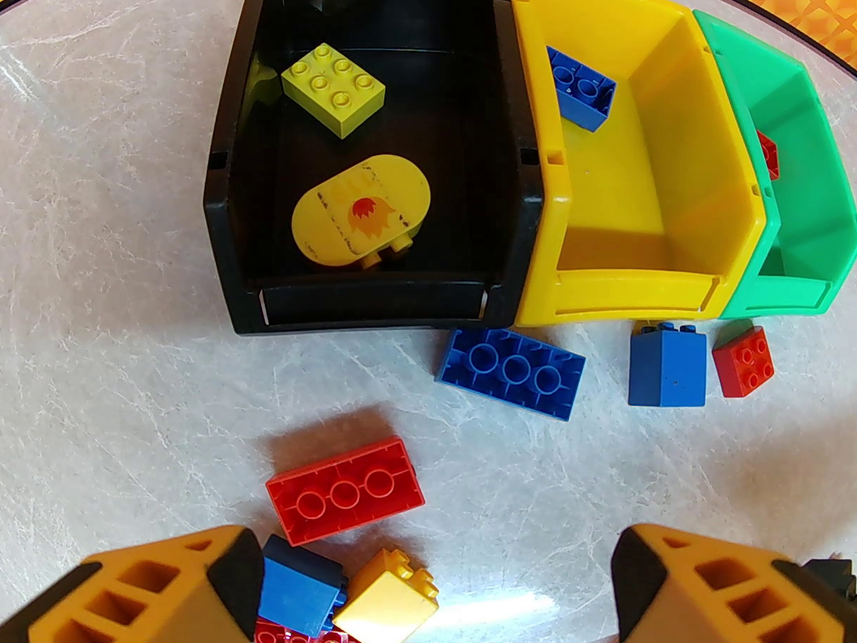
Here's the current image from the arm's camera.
Is the black bin at (423, 19) within 200 mm of the gripper fingertips along a straight line? Yes or no? -> no
Should the gripper move right or left so that it ends up farther from the yellow bin at (652, 216)? -> left
Are the fingertips left or right of the blue brick at (502, 364) from this viewpoint? -> left
In the picture, is the yellow brick at (335, 90) further left or further right than the blue brick at (502, 364)? -> left
